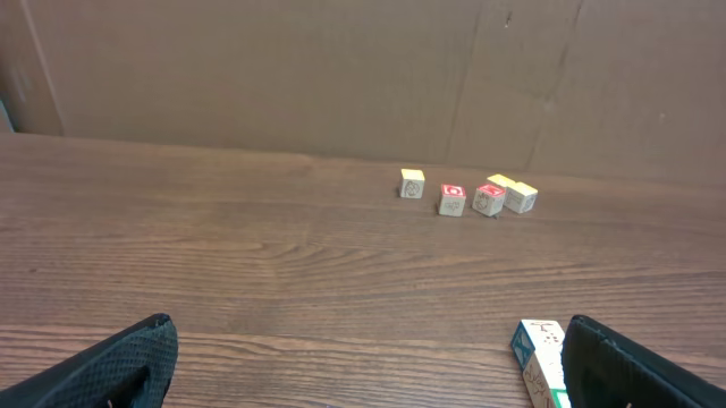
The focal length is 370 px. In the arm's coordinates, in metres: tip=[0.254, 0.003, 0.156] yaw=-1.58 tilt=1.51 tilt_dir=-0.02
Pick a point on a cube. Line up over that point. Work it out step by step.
Cube: pixel (452, 202)
Spot straight below the gripper: below the image
Gap right in the image ≈ 0.131 m
Gap up in the image ≈ 0.351 m
Image right, in the arm's axes = (cos(yaw), sin(yaw)) = (cos(-1.58), sin(-1.58)) = (-0.009, -1.000)
Image up, in the arm's axes = (-sin(yaw), cos(yaw)) = (1.000, -0.009)
Move = gap right · image right + gap up · image up = 0.131 · (-0.009, -1.000) + 0.351 · (1.000, -0.009) = (0.350, -0.134) m
New position = tip + move = (0.254, 0.003) + (0.350, -0.134) = (0.604, -0.131) m
Length of the move = √(0.350² + (-0.134)²) = 0.375 m
Lined up before moving (within 0.02 m)? 0.375 ≥ 0.02, so no
